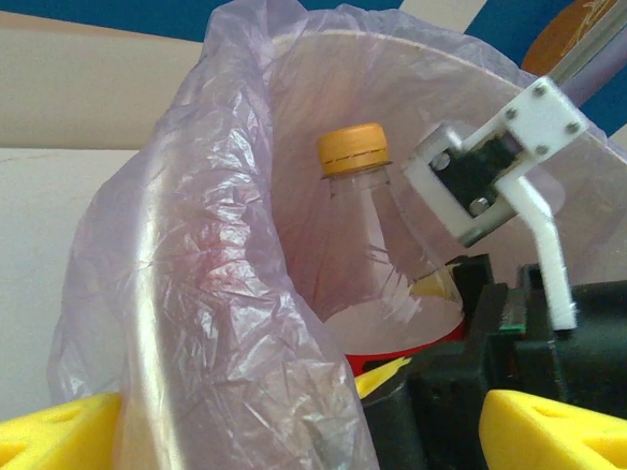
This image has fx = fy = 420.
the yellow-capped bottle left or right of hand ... right
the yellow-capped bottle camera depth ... 19.4 cm
